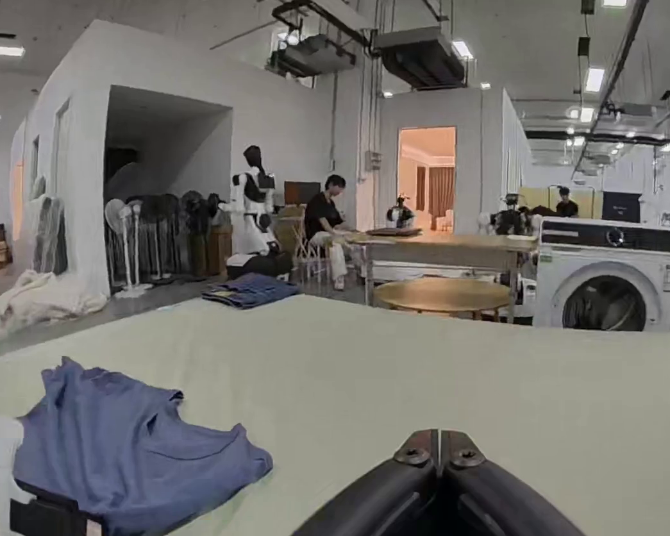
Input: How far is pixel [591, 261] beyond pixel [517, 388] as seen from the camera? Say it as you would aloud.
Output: Fifty-seven centimetres.
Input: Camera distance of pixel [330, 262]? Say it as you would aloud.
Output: Four hundred five centimetres.
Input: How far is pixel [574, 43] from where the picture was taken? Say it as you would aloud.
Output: Six hundred thirty-one centimetres.
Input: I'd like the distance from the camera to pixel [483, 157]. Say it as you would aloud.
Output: Five hundred eighty-two centimetres.
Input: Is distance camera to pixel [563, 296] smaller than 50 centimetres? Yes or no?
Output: No.
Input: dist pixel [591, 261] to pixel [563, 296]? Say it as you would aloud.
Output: Eighteen centimetres.
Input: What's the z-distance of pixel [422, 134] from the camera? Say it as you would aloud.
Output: Six hundred fifty-nine centimetres.
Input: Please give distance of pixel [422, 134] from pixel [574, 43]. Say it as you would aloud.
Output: Four hundred eighty centimetres.
